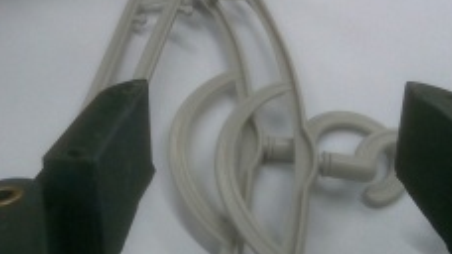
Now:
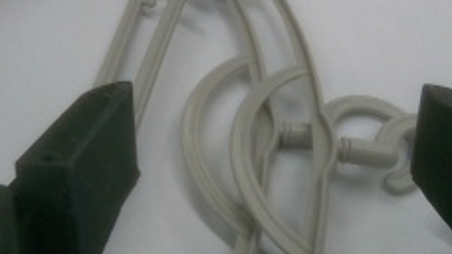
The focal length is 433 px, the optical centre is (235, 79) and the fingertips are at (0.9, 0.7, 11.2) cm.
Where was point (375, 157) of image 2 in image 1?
[355, 171]
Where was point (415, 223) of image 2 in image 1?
[393, 234]
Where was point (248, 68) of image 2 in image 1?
[235, 84]
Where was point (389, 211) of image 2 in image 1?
[368, 223]
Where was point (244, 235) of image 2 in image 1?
[228, 246]
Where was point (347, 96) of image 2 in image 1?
[330, 112]
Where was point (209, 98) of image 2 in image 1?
[196, 113]
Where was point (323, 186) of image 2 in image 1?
[304, 198]
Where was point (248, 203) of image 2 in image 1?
[232, 215]
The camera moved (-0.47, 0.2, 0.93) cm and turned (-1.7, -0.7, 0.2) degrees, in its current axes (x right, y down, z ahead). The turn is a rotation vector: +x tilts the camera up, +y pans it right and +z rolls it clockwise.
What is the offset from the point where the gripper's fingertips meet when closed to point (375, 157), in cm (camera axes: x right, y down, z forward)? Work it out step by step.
Match in image 1: (355, 171)
Lens distortion: small
Corrected for the turn = (355, 171) rotated by (1.7, 0.7, -0.2) degrees = (360, 158)
Shift in x = 360 − 375 = -15 px
Pixels from centre = 360 − 235 = 125 px
Depth = (focal length × move right − pixels from centre × move ahead) / shift = (433 × (-0.47) − 125 × 0.93) / (-15) = (-203.51 − 116.25) / (-15) = -319.76 / (-15) = 21.3 cm
Right of the camera = (x − centre x) × depth / focal length = (375 − 235) × 21.3 / 433 = 6.9 cm
Down from the camera = (y − centre y) × depth / focal length = (157 − 79) × 21.3 / 433 = 3.8 cm
From the fingertips = (right, down, depth) − fingertips = (6.9, 3.8, 21.3) − (0.9, 0.7, 11.2) = (6.0, 3.1, 10.1) cm
Would the fingertips close on that exact spot? no
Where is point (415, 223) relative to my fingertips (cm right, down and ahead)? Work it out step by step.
Match in image 1: (393, 234)
Lens distortion: small
Corrected for the turn = (393, 234) rotated by (1.7, 0.7, -0.2) degrees = (398, 220)
Shift in x = 398 − 415 = -17 px
Pixels from centre = 398 − 235 = 163 px
Depth = (focal length × move right − pixels from centre × move ahead) / shift = (433 × (-0.47) − 163 × 0.93) / (-17) = (-203.51 − 151.59) / (-17) = -355.1 / (-17) = 20.9 cm
Right of the camera = (x − centre x) × depth / focal length = (415 − 235) × 20.9 / 433 = 8.7 cm
Down from the camera = (y − centre y) × depth / focal length = (223 − 79) × 20.9 / 433 = 7.0 cm
From the fingertips = (right, down, depth) − fingertips = (8.7, 7.0, 20.9) − (0.9, 0.7, 11.2) = (7.8, 6.3, 9.7) cm
Would the fingertips close on that exact spot? no
